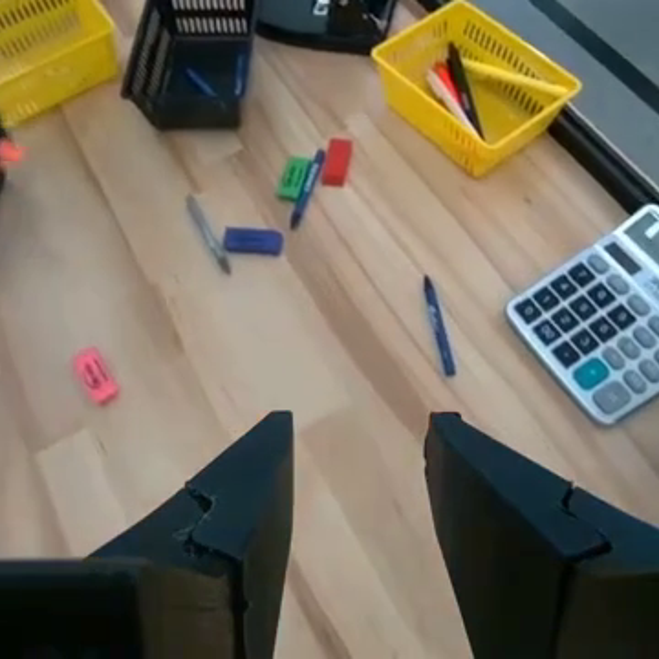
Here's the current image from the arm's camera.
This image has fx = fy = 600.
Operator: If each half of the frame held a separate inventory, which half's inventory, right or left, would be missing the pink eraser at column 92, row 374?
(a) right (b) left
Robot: a
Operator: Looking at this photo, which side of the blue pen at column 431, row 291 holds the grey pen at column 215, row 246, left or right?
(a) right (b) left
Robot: b
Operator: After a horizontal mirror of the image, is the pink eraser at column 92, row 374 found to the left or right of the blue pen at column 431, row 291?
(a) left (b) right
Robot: b
